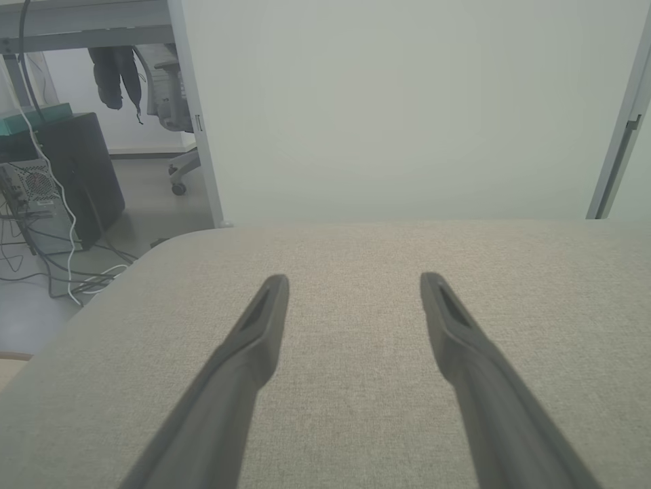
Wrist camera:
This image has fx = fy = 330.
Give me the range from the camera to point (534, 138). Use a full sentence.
In this image, the depth of point (534, 138) is roughly 757 mm.
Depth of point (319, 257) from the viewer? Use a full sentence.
From the lens, point (319, 257) is about 439 mm away.
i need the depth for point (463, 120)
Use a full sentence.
From the lens, point (463, 120) is about 756 mm away.
